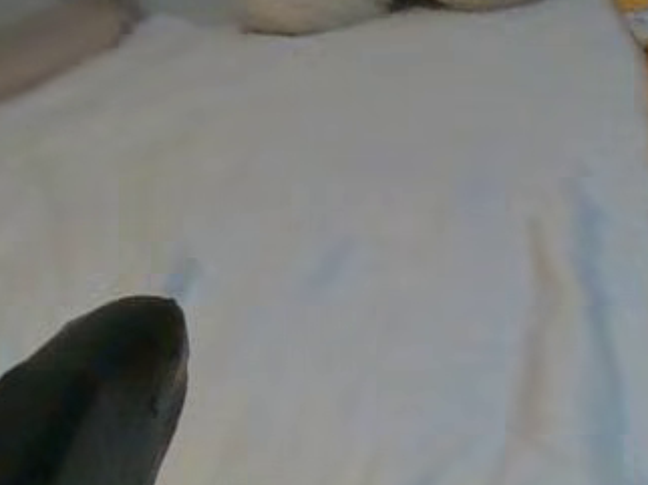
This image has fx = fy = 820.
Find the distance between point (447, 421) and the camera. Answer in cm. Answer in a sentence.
From the lens, point (447, 421) is about 37.7 centimeters away.
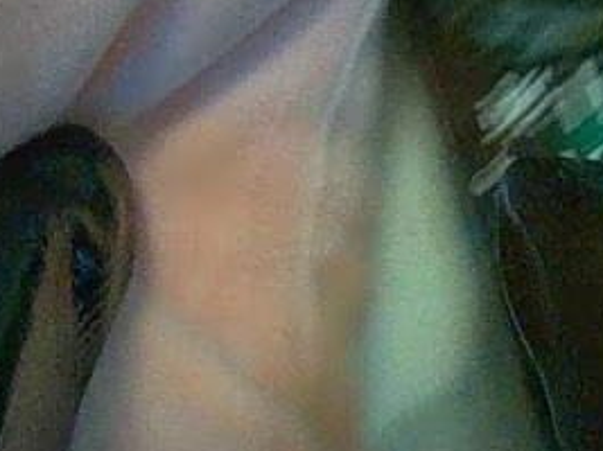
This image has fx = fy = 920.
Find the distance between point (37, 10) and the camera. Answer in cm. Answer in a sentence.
From the lens, point (37, 10) is about 7.4 centimeters away.
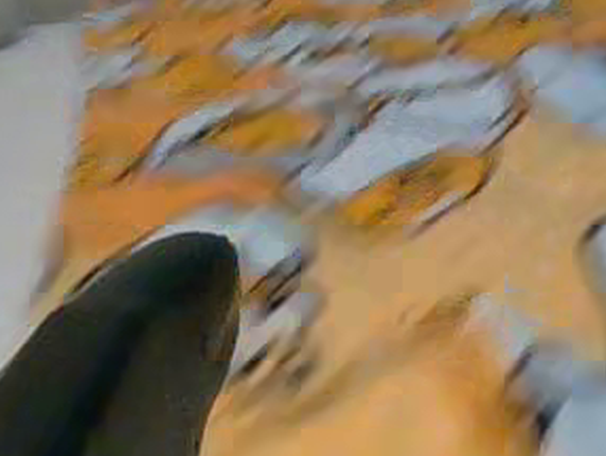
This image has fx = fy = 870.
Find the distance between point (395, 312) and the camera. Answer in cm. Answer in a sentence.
From the lens, point (395, 312) is about 44.9 centimeters away.
